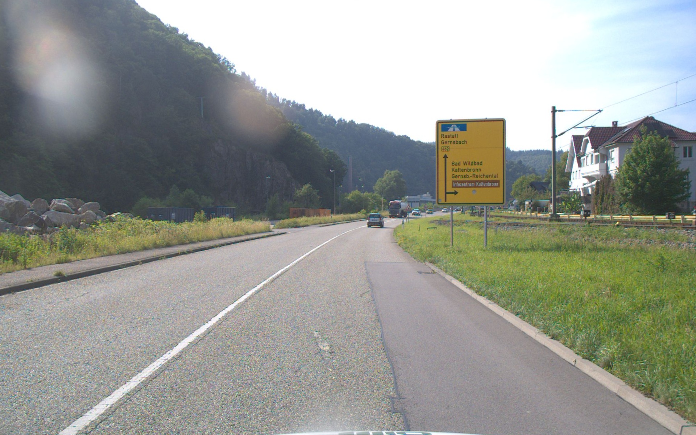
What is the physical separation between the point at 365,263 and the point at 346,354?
12855 mm

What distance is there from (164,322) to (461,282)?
286 inches

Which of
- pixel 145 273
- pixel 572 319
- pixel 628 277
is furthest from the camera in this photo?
pixel 145 273

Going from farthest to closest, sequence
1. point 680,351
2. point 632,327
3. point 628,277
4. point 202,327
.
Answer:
point 628,277
point 202,327
point 632,327
point 680,351

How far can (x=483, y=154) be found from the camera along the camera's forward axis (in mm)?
21374

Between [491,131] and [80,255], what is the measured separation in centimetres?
1442

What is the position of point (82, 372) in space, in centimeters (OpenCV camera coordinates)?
(-264, 147, 570)

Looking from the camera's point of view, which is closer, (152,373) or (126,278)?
(152,373)

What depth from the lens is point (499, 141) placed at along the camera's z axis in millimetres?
21245

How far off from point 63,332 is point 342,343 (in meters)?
3.64

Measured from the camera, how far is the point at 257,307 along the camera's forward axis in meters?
9.84

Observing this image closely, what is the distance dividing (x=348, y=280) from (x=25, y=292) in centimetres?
688

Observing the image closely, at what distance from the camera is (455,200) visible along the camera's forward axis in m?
21.6

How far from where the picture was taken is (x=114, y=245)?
64.7 ft

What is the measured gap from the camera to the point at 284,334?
7.68 m

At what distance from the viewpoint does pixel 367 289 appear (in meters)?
12.4

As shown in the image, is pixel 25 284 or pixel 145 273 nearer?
pixel 25 284

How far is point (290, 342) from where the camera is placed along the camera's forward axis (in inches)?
284

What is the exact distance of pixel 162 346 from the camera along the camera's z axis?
272 inches

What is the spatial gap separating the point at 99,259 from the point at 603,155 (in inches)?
2951

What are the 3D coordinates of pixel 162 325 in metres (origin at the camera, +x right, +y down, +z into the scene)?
(-2.62, 1.45, 8.00)

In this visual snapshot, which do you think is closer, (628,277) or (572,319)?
(572,319)

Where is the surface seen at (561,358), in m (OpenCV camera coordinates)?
(2.32, 1.54, 6.52)
